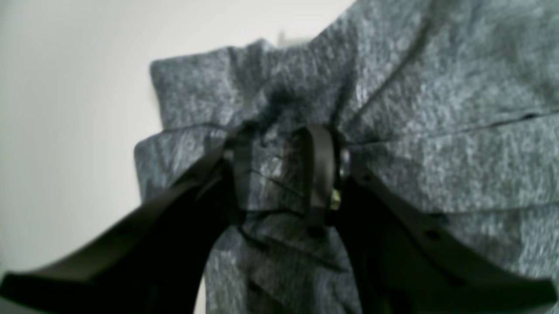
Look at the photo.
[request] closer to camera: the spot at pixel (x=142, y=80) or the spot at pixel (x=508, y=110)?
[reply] The spot at pixel (x=508, y=110).
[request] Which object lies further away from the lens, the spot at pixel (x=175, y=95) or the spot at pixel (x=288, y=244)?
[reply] The spot at pixel (x=175, y=95).
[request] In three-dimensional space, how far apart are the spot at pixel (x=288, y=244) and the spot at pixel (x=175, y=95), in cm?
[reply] 10.5 cm.
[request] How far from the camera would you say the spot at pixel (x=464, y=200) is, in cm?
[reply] 9.8 cm.
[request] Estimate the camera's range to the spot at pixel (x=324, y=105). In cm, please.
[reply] 11.1 cm.
